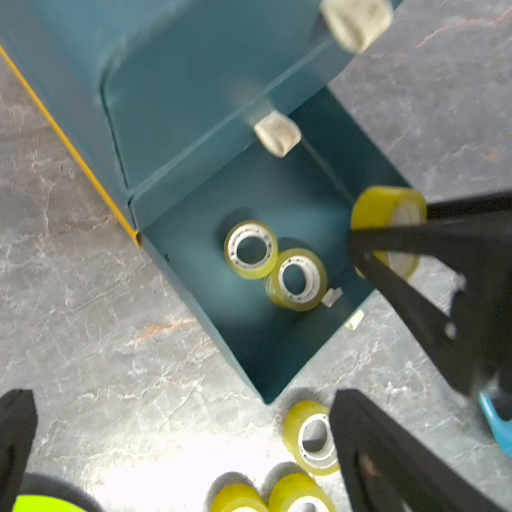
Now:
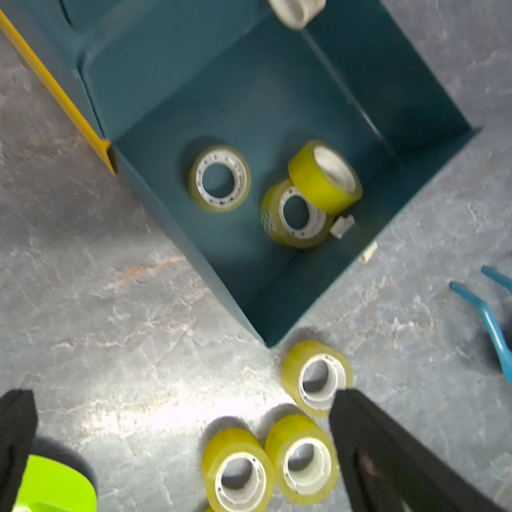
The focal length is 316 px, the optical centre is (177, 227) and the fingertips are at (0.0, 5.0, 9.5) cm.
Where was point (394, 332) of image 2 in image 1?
[388, 395]
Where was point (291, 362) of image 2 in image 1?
[292, 420]
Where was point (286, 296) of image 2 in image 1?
[283, 356]
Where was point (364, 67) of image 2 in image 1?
[347, 163]
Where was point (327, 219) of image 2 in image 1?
[320, 287]
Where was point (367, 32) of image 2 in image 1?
[346, 138]
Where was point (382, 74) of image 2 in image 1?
[361, 169]
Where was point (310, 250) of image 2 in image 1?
[305, 314]
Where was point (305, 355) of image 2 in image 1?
[304, 414]
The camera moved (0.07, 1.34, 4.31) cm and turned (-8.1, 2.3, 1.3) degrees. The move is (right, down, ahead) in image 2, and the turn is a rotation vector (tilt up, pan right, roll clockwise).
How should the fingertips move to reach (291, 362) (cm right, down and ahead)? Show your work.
In image 1: (292, 420)
Lens distortion: small
Corrected for the turn = (292, 420) rotated by (8.1, -2.3, -1.3) degrees = (274, 359)
Shift in x = 274 - 291 = -17 px
Pixels from centre = 274 - 177 = 97 px
Depth = (focal length * move right - pixels from centre * move ahead) / shift = (316 * 0.07 - 97 * 4.31) / (-17) = (22.12 - 418.07) / (-17) = -395.95 / (-17) = 23.3 cm
Right of the camera ~ 8.4 cm
Down from the camera ~ 9.3 cm
From the fingertips = (right, down, depth) - fingertips = (8.4, 9.3, 23.3) - (0.0, 5.0, 9.5) = (8.4, 4.3, 13.8) cm
Between the fingers? no
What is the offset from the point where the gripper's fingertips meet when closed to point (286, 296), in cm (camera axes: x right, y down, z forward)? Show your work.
In image 1: (283, 356)
Lens distortion: small
Corrected for the turn = (283, 356) rotated by (8.1, -2.3, -1.3) degrees = (267, 303)
Shift in x = 267 - 286 = -19 px
Pixels from centre = 267 - 177 = 90 px
Depth = (focal length * move right - pixels from centre * move ahead) / shift = (316 * 0.07 - 90 * 4.31) / (-19) = (22.12 - 387.9) / (-19) = -365.78 / (-19) = 19.3 cm
Right of the camera ~ 6.7 cm
Down from the camera ~ 3.9 cm
From the fingertips = (right, down, depth) - fingertips = (6.7, 3.9, 19.3) - (0.0, 5.0, 9.5) = (6.7, -1.1, 9.8) cm
Between the fingers? no
